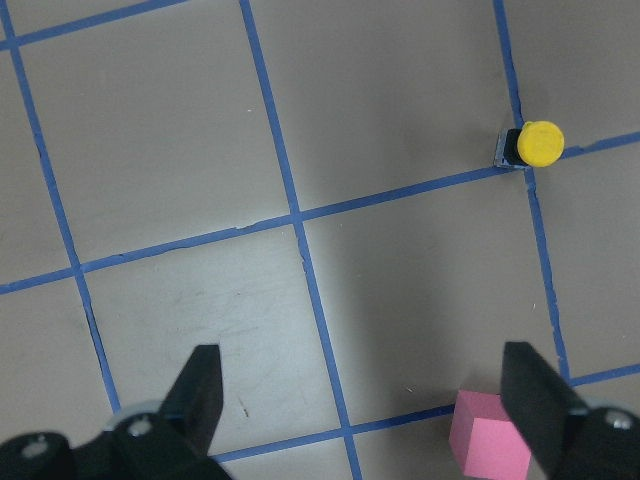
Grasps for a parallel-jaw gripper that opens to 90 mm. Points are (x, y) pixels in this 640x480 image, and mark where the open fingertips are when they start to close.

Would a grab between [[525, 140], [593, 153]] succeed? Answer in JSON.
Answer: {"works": false, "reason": "finger_hits_object"}

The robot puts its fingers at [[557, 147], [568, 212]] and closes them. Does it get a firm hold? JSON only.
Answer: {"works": false, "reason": "finger_hits_object"}

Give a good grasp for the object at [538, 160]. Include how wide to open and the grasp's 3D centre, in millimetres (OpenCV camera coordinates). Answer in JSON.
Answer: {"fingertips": [[523, 112], [533, 179]], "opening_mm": 59, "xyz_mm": [178, -82, 416]}

